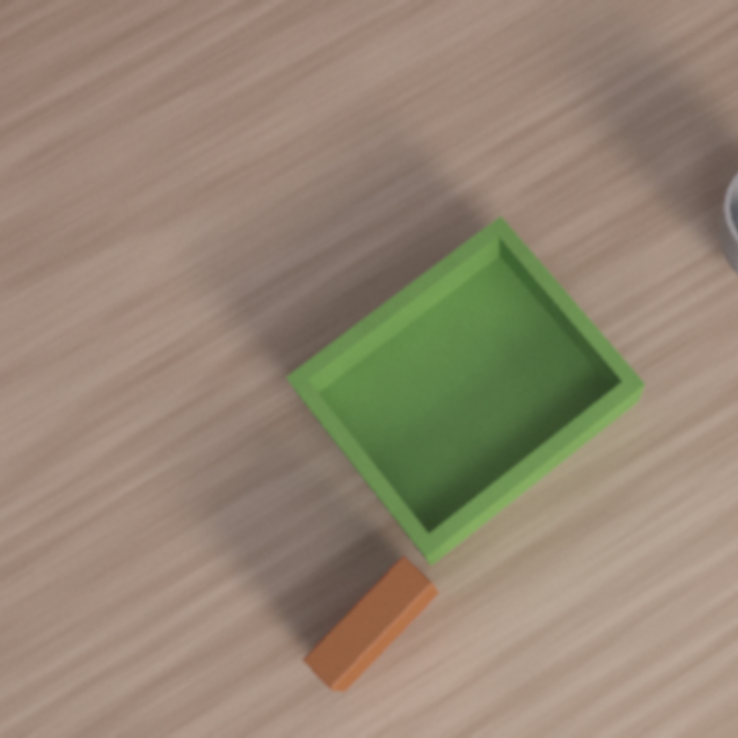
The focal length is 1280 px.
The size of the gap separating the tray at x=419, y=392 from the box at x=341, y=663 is 0.6 centimetres.
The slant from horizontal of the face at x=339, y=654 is 0°.
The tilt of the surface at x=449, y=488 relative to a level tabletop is 0°.
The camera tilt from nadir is 17°.
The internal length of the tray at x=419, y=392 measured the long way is 10.6 centimetres.
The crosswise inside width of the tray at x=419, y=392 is 8.6 centimetres.
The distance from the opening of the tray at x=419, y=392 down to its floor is 2.5 centimetres.
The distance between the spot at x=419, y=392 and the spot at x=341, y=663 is 12.9 centimetres.
